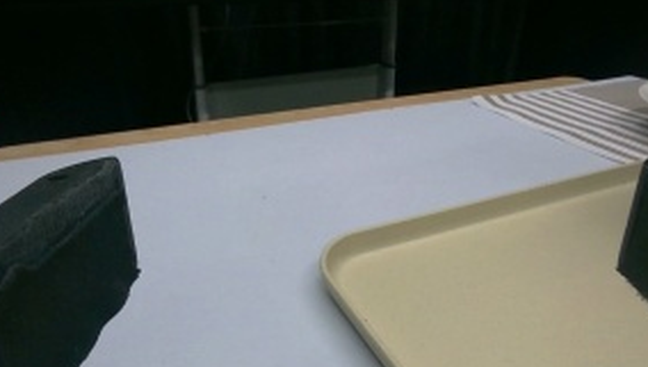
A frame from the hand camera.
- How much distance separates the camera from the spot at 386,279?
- Around 26.7 cm.
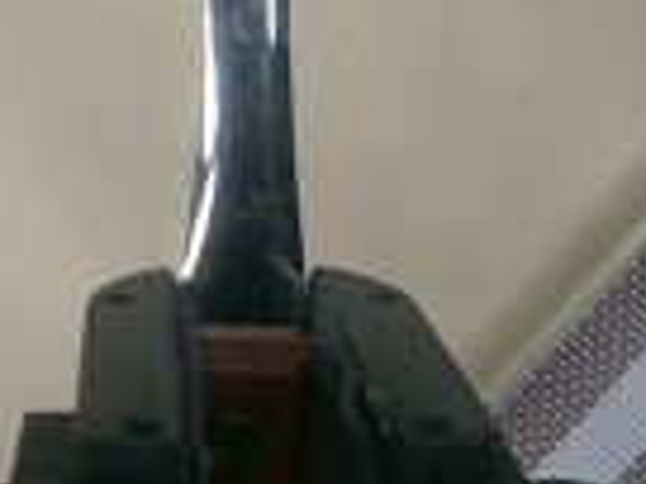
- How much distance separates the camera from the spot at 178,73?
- Around 19.9 cm.
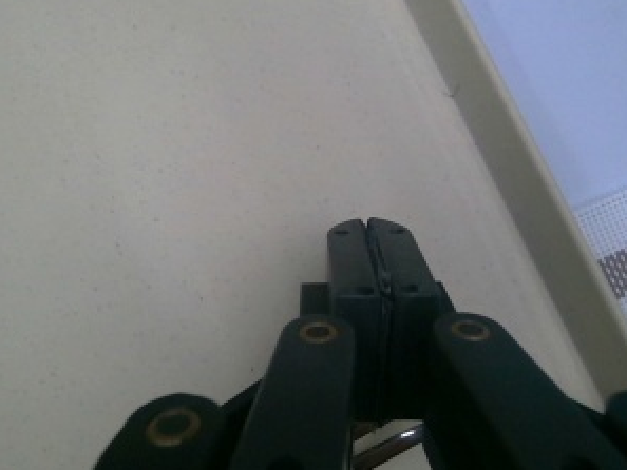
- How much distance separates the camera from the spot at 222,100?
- Around 12.7 cm.
